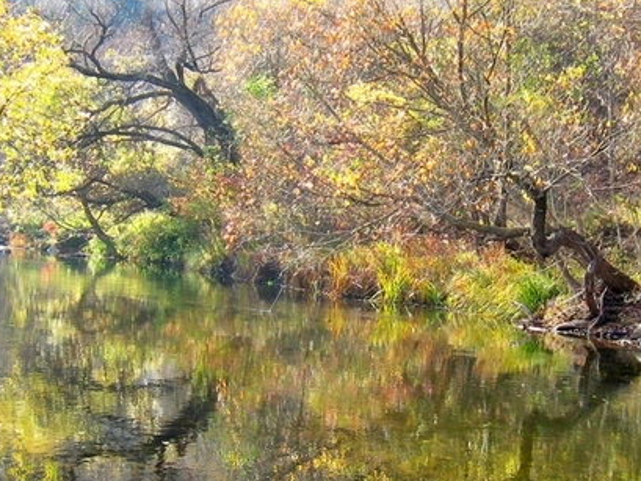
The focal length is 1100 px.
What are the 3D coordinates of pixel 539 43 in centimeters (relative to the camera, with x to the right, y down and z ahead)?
(400, -360, 2003)

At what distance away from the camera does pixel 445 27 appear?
1824cm

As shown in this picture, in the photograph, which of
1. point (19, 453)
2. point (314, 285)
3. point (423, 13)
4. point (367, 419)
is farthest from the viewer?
point (314, 285)

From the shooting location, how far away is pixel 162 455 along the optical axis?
10.2 meters

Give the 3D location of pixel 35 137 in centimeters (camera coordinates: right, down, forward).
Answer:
(-387, -140, 1501)

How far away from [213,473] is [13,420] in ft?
9.57

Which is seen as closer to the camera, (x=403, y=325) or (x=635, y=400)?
(x=635, y=400)

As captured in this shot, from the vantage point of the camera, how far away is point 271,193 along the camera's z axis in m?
23.6

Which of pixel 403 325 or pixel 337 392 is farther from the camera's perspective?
pixel 403 325

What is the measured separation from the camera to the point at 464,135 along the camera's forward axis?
18.7m

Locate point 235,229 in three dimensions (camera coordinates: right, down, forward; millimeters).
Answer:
(-2040, -263, 26603)

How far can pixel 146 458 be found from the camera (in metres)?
10.00

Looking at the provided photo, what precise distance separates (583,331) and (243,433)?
1101cm

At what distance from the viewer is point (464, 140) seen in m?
18.8

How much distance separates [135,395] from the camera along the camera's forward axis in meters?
13.2

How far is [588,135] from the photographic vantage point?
18.7 metres

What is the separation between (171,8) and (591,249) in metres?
18.4

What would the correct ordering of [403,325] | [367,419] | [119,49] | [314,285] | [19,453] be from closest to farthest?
[19,453], [367,419], [403,325], [314,285], [119,49]

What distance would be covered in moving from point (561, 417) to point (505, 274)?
39.1 ft

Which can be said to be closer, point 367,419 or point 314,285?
point 367,419

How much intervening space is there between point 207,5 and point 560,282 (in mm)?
16103

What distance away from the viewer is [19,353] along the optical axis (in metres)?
16.3

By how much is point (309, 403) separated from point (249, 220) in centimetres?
1221
